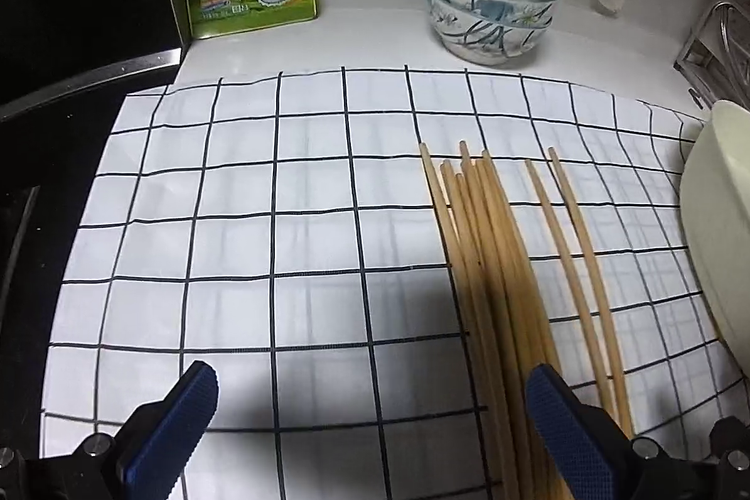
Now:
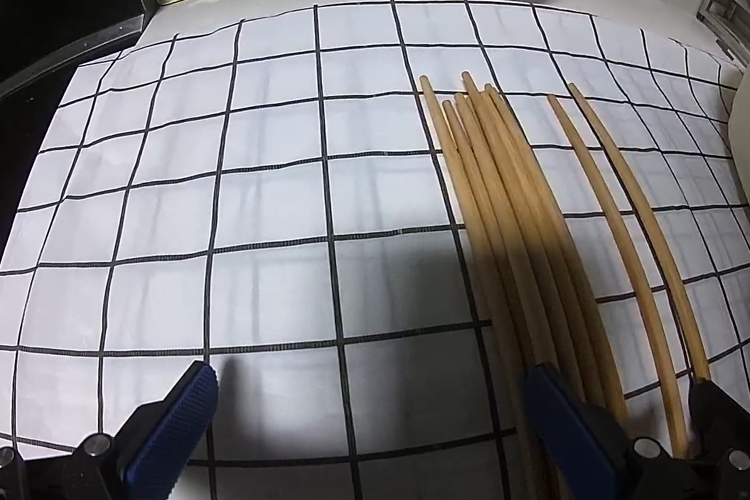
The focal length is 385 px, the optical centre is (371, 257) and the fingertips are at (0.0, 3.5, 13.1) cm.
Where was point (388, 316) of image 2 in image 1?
[403, 328]
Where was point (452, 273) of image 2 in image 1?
[446, 299]
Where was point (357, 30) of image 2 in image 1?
[378, 96]
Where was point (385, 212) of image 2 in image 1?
[400, 253]
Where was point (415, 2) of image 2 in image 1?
[425, 71]
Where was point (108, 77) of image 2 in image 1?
[160, 112]
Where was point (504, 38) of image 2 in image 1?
[494, 107]
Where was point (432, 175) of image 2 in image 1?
[434, 225]
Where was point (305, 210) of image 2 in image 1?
[343, 248]
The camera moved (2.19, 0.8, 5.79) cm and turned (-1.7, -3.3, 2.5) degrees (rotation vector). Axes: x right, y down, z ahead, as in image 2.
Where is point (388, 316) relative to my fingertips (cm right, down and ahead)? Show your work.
Match in image 1: (403, 328)
Lens distortion: small
Corrected for the turn = (403, 328) rotated by (1.7, 3.3, -2.5) degrees = (428, 315)
Shift in x = 428 - 388 = 40 px
Pixels from centre = 428 - 371 = 57 px
Depth = (focal length × move right - pixels from centre × move ahead) / shift = (385 × 2.19 - 57 × 5.79) / 40 = (843.15 - 330.03) / 40 = 513.12 / 40 = 12.8 cm
Right of the camera = (x - centre x) × depth / focal length = (388 - 371) × 12.8 / 385 = 0.6 cm
Down from the camera = (y - centre y) × depth / focal length = (316 - 257) × 12.8 / 385 = 2.0 cm
Offset = (right, down, depth) - fingertips = (0.6, 2.0, 12.8) - (0.0, 3.5, 13.1) = (0.6, -1.5, -0.3) cm
Would closing now pinch that exact spot? maybe
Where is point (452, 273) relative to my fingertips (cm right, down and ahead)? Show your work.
Match in image 1: (446, 299)
Lens distortion: small
Corrected for the turn = (446, 299) rotated by (1.7, 3.3, -2.5) degrees = (471, 284)
Shift in x = 471 - 452 = 19 px
Pixels from centre = 471 - 371 = 100 px
Depth = (focal length × move right - pixels from centre × move ahead) / shift = (385 × 2.19 - 100 × 5.79) / 19 = (843.15 - 579) / 19 = 264.15 / 19 = 13.9 cm
Right of the camera = (x - centre x) × depth / focal length = (452 - 371) × 13.9 / 385 = 2.9 cm
Down from the camera = (y - centre y) × depth / focal length = (273 - 257) × 13.9 / 385 = 0.6 cm
Offset = (right, down, depth) - fingertips = (2.9, 0.6, 13.9) - (0.0, 3.5, 13.1) = (2.9, -2.9, 0.8) cm
Would closing now pinch that exact spot? no
